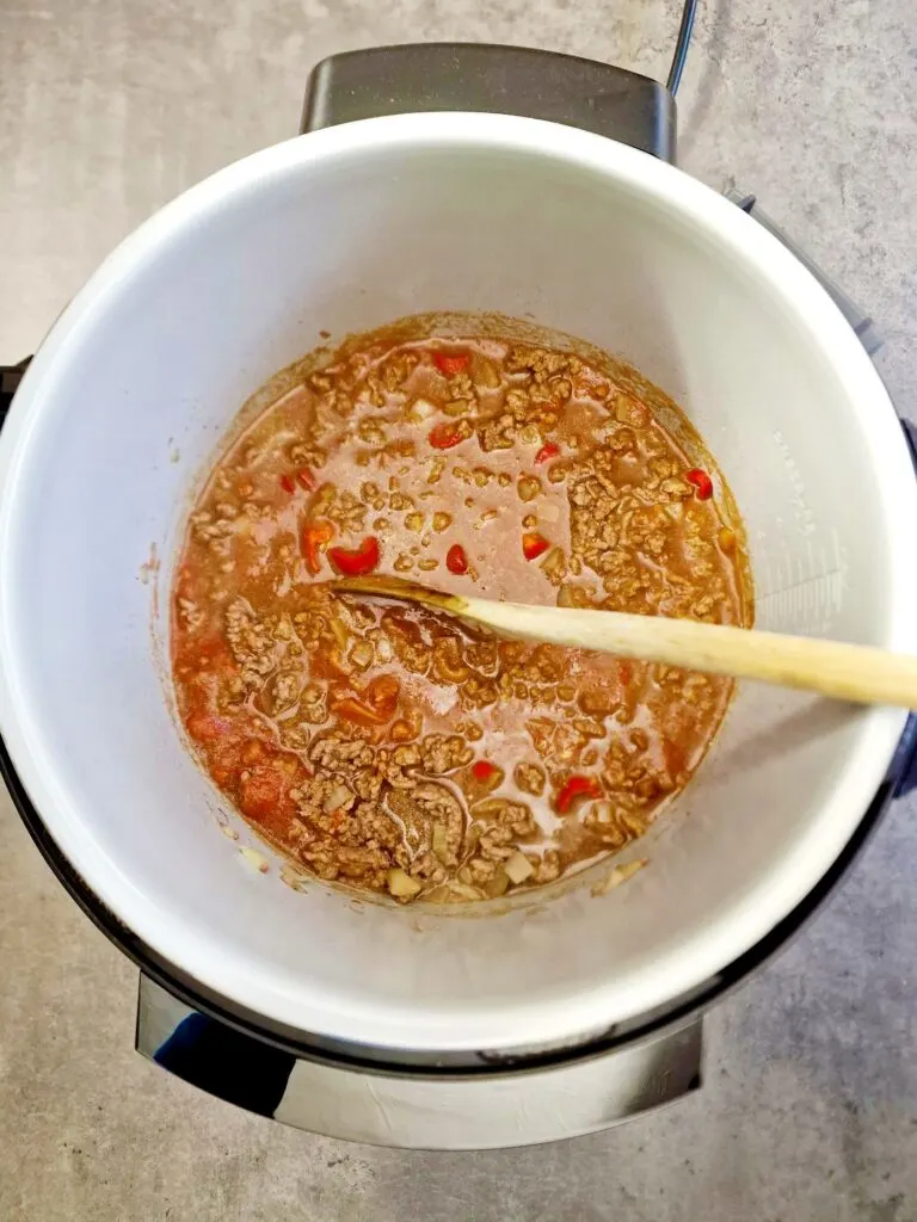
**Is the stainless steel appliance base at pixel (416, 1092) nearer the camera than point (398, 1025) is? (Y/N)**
N

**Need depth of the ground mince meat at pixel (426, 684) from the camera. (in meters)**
0.500 meters

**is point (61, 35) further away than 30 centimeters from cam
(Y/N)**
Y

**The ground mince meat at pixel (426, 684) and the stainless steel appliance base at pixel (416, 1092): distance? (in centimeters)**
14.8 centimeters

